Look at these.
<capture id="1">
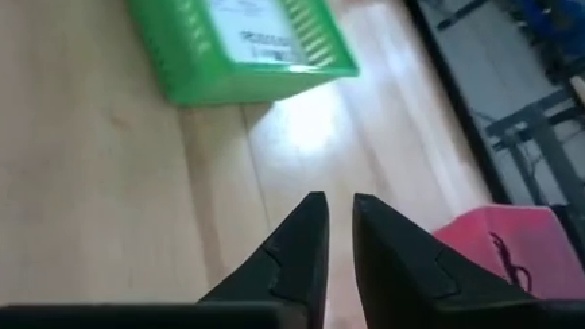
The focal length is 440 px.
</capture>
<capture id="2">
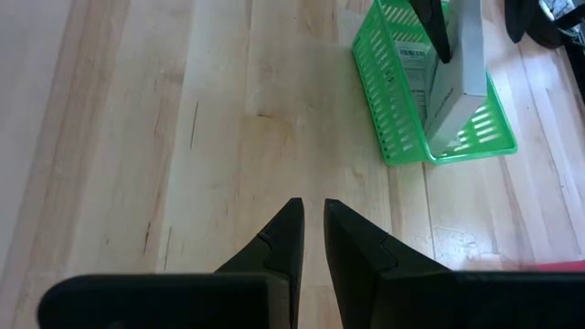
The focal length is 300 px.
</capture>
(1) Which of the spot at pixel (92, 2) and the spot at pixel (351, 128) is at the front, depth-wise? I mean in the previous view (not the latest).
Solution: spot at pixel (92, 2)
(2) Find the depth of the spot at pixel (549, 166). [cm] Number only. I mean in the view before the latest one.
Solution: 273.6
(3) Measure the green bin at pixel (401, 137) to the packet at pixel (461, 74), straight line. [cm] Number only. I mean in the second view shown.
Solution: 6.2
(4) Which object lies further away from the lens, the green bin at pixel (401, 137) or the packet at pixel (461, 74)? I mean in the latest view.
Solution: green bin
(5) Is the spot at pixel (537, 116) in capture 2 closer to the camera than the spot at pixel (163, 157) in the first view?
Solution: no
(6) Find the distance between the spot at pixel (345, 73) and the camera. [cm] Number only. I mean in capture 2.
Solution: 27.6
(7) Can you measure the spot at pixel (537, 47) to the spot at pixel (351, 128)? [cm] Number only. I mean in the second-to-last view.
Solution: 401.8
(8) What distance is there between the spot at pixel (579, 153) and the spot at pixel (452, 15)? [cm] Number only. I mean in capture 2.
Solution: 36.2
